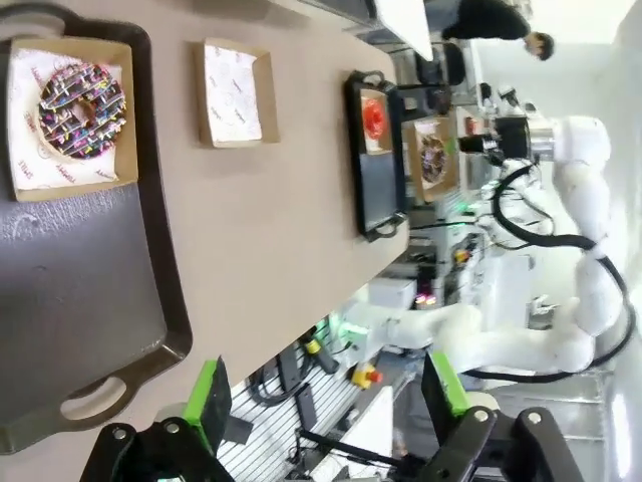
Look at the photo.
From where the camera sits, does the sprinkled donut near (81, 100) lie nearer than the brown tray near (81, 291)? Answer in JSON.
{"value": true}
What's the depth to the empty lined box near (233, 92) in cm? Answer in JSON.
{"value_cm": 47.2}
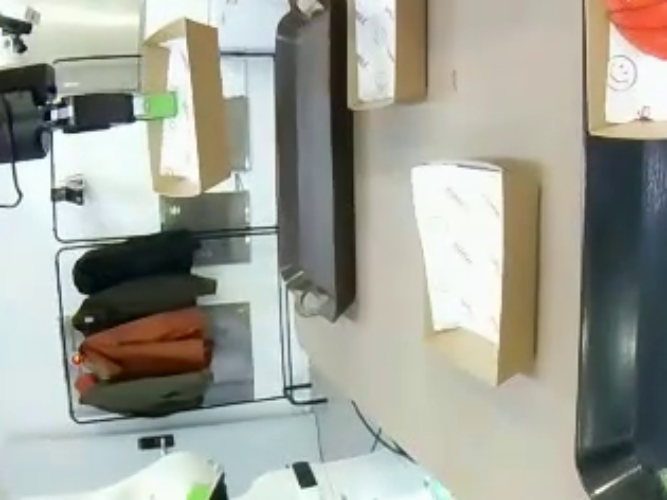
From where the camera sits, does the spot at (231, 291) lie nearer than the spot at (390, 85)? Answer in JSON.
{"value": false}
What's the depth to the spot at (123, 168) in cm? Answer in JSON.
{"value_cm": 402.1}
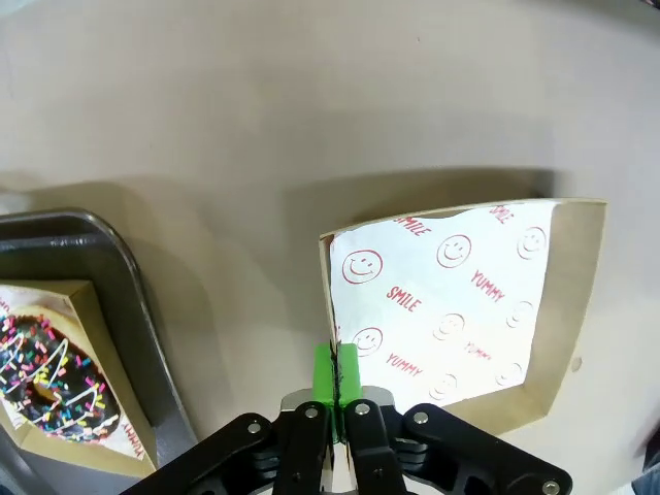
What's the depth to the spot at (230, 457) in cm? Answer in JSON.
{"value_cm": 8.2}
